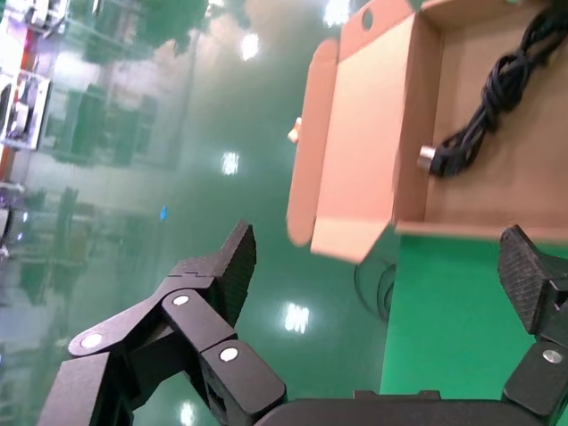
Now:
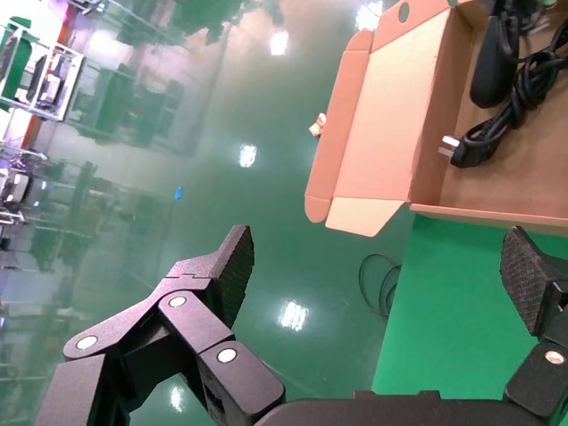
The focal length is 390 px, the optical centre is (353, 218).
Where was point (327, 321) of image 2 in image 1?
[327, 327]
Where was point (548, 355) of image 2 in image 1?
on the gripper
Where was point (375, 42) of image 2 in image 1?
[341, 52]
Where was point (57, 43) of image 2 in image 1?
[21, 70]
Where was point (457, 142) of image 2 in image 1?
[434, 152]
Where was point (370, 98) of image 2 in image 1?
[342, 111]
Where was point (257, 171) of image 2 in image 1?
[241, 179]
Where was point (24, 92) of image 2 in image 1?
out of view
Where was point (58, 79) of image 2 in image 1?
[26, 106]
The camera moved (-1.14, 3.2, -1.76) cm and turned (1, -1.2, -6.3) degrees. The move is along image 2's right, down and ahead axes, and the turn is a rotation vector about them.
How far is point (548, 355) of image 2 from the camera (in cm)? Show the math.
Match in image 1: it moves with the camera, so can't triangulate
Depth by eye ≈ 8.4 cm
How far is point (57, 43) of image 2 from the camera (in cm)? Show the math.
Match in image 1: (21, 70)
Lens distortion: small
With the camera's turn undone = (21, 70) rotated by (-1, 1.2, 6.3) degrees = (54, 46)
Shift in x = 54 − 57 = -3 px, too small to triangulate
Depth by eye ≈ 438.3 cm
